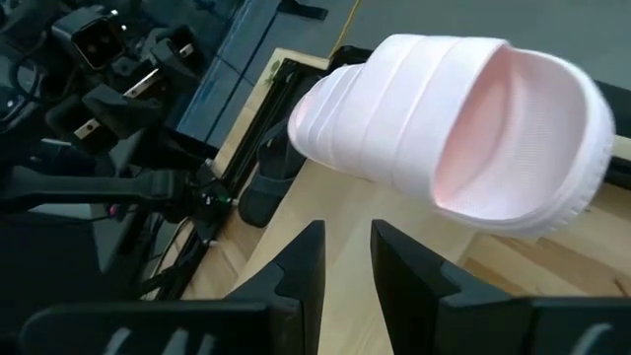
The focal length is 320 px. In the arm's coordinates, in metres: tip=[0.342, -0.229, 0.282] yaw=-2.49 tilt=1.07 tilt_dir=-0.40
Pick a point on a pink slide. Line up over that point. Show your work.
Pink slide: pixel (467, 119)
Spot straight below the gripper: (543, 311)
Offset right in the picture ≈ 0.030 m (measured in the arm's xy plane; from this camera angle, the point appears left of the landing spot)
Offset up in the picture ≈ 0.074 m
Picture right, in the arm's axes = (cos(yaw), sin(yaw)) = (cos(-2.49), sin(-2.49)) = (-0.795, -0.606)
Picture up, in the arm's axes = (-sin(yaw), cos(yaw)) = (0.606, -0.795)
Move = offset right · picture right + offset up · picture up = 0.030 · (-0.795, -0.606) + 0.074 · (0.606, -0.795) = (0.021, -0.077) m
Goal = tip + move = (0.342, -0.229) + (0.021, -0.077) = (0.363, -0.306) m
Length of the move = √(0.021² + (-0.077)²) = 0.080 m
Lined up before moving (within 0.02 m)? 0.080 ≥ 0.02, so no
